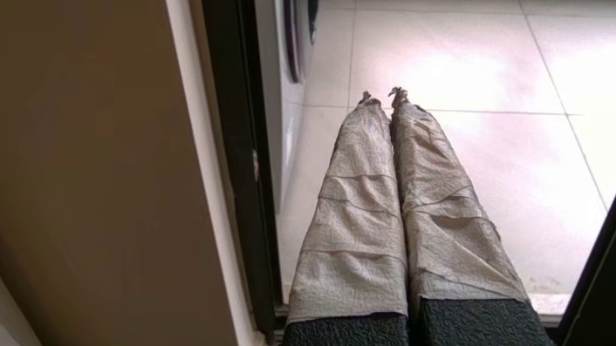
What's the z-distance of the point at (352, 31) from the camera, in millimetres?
1844 millimetres
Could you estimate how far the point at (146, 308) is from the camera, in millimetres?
676 millimetres
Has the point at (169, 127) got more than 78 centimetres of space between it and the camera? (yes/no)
no
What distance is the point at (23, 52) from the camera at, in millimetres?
433 millimetres
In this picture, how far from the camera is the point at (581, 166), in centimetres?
134.7 centimetres
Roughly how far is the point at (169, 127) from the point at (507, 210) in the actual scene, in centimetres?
99.2 centimetres
